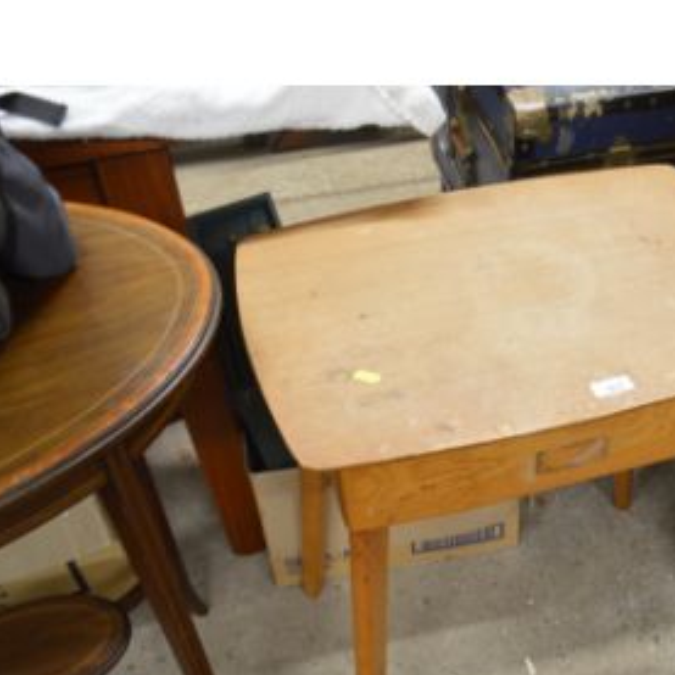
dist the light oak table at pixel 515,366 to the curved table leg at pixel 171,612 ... 1.6 feet
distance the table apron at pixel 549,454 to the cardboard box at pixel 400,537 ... 2.3 feet
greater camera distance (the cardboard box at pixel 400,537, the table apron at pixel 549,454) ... The cardboard box
